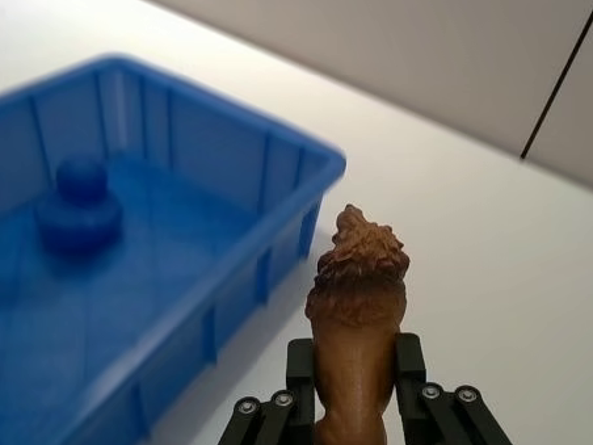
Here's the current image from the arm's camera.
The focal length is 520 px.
estimated depth of the reddish-brown doll at <357, 289>:
160mm
the spot at pixel <36, 87> or the spot at pixel <419, 25> nearer camera:
the spot at pixel <36, 87>
the spot at pixel <93, 179> vs the spot at pixel <102, 24> nearer:
the spot at pixel <93, 179>
the spot at pixel <311, 251> distance to camera:
338mm
